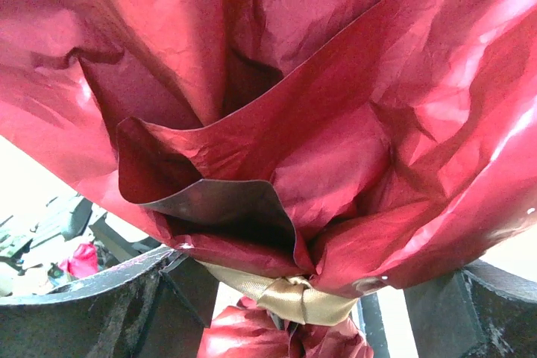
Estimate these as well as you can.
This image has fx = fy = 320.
Relative to the gripper, how far over to the left or right is the tan ribbon?
Answer: 0.6 centimeters left
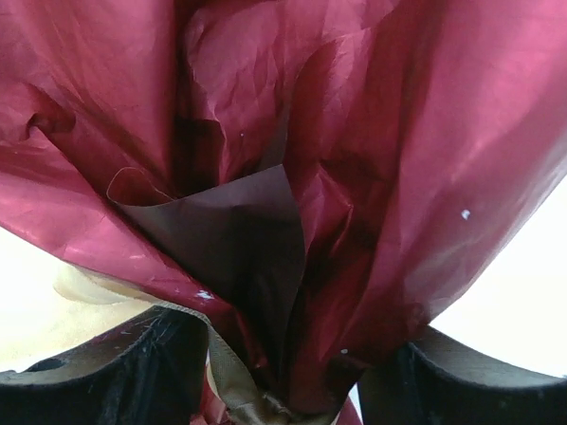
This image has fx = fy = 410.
Relative to the gripper, how far over to the left or right is the cone-shaped maroon bouquet?
Answer: 1.5 centimeters left
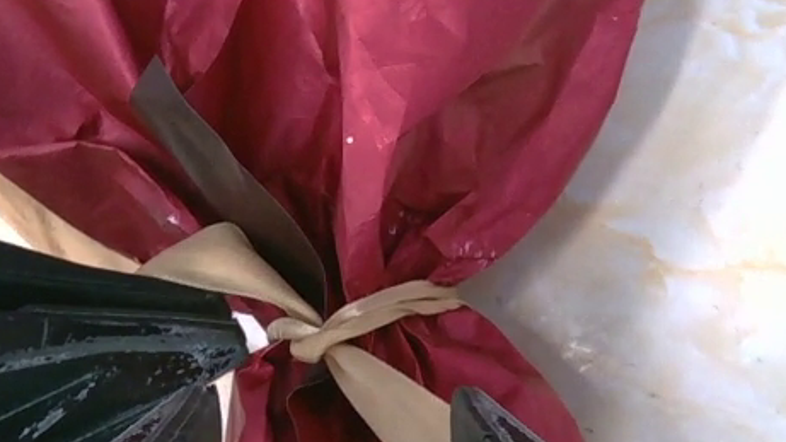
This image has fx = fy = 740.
Relative to the gripper, how far over to the left or right is the tan satin ribbon seen at (212, 261)?
A. 3.2 centimeters left
B. 3.2 centimeters right
Answer: A
